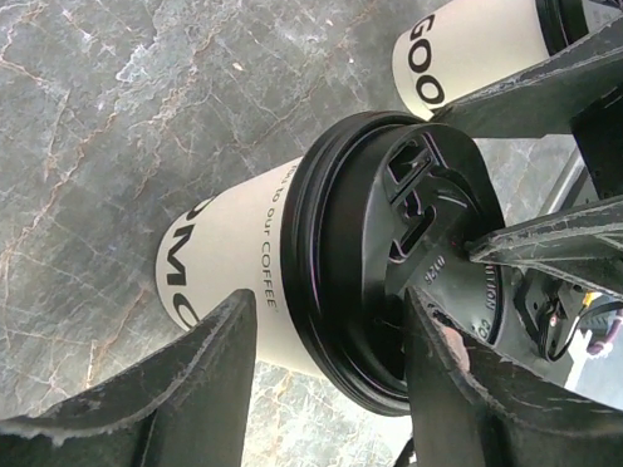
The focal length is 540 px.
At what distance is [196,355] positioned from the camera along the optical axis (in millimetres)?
98

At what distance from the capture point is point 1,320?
0.625 ft

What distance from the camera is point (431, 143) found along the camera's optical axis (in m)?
0.15

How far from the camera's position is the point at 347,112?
1.008 feet

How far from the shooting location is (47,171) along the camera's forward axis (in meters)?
0.20

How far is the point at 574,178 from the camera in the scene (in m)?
0.49

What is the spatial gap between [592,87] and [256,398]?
190 mm

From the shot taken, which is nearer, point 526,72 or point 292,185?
point 292,185

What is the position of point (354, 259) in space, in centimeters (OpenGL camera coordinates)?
(1.1, -0.6, -13.0)

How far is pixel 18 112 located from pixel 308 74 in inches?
5.70

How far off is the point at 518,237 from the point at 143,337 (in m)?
0.15

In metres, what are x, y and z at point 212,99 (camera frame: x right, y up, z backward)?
(-0.045, 0.062, -0.252)

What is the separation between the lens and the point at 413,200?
150 mm

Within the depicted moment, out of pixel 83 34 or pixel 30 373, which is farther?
pixel 83 34

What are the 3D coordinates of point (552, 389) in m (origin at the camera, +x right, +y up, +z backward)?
(0.037, -0.024, -0.081)

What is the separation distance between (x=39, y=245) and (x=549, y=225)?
17.4cm

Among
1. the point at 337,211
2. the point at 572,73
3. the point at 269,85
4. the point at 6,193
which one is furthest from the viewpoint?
the point at 269,85

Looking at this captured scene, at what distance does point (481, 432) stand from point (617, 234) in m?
0.12

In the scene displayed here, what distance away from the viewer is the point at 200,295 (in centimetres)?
18.6

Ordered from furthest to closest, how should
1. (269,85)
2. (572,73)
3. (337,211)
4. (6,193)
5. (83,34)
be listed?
(269,85)
(83,34)
(6,193)
(572,73)
(337,211)

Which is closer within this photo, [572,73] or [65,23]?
[572,73]

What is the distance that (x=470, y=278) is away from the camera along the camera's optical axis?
16.9 centimetres

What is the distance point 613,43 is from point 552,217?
0.06m
